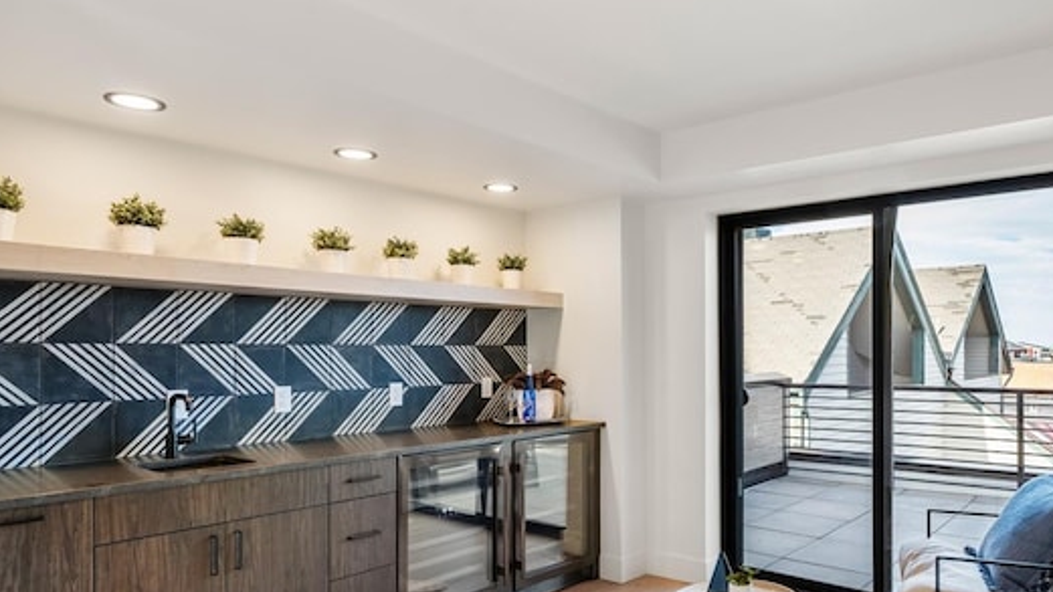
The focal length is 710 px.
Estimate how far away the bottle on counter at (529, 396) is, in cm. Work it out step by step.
Edges: (529, 363), (529, 421)
Real span ~ 32.8 cm
Apparent span = 421 - 363 = 58 px
Depth = focal length * real span / apparent span = 710 * 32.8 / 58 = 401.5 cm
